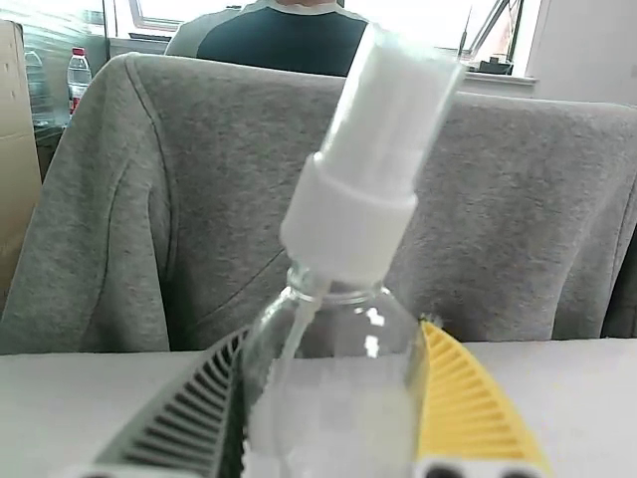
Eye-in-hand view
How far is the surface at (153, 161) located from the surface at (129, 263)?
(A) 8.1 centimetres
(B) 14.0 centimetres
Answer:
(A)
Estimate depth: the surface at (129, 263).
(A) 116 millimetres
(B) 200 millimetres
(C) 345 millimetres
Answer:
(C)
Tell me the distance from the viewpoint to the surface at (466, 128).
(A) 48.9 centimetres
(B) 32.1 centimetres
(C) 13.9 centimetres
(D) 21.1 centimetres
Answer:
(B)
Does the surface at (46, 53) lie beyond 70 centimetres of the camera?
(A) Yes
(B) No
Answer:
(A)
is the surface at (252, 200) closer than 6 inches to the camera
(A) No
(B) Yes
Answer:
(A)
